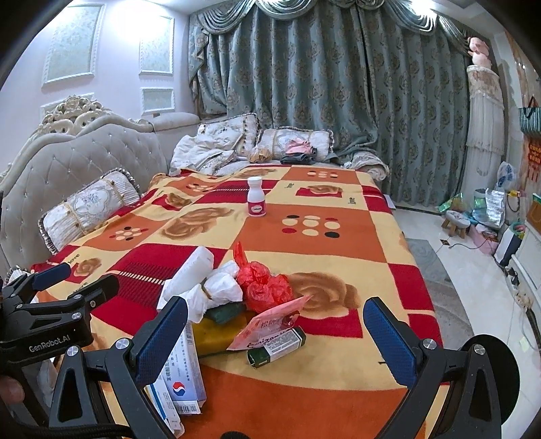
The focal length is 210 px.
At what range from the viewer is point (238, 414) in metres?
0.170

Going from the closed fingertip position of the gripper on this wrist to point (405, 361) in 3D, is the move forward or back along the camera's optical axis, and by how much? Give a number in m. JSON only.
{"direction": "back", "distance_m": 0.069}

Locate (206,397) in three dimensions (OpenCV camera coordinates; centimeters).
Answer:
(-7.5, 17.9, 17.9)

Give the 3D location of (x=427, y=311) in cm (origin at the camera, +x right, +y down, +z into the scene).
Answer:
(25.9, 11.9, 26.3)

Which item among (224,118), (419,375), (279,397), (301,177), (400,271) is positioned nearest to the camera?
(419,375)

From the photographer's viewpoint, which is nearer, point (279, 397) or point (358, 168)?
point (279, 397)

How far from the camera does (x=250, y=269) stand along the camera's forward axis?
11.15 inches

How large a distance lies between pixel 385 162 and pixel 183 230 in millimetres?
1969

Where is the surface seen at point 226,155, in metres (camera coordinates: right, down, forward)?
(-0.388, -0.718, 1.646)

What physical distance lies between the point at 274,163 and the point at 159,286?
4.442 feet

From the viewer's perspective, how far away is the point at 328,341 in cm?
25.2

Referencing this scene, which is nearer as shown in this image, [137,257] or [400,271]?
[400,271]

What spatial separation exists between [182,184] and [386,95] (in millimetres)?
1936

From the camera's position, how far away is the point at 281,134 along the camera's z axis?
1.629 meters

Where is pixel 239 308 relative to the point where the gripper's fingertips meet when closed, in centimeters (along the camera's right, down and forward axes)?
(-4.4, 5.3, 13.1)

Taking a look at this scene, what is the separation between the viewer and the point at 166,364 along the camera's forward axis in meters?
0.192

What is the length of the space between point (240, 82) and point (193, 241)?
78.11 inches

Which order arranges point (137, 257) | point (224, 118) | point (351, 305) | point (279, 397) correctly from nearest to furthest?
point (279, 397)
point (351, 305)
point (137, 257)
point (224, 118)

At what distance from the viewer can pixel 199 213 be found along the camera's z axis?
1.973ft

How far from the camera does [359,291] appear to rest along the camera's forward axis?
0.322m

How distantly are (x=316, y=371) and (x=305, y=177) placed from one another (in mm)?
813

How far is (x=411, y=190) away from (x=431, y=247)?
0.881 metres

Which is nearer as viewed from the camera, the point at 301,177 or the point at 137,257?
the point at 137,257

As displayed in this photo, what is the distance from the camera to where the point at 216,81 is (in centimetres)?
168.5

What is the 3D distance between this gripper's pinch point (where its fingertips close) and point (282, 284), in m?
0.139

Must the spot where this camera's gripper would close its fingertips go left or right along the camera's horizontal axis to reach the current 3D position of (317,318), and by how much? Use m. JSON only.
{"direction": "right", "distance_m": 0.065}

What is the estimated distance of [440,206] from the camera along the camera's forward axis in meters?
1.680
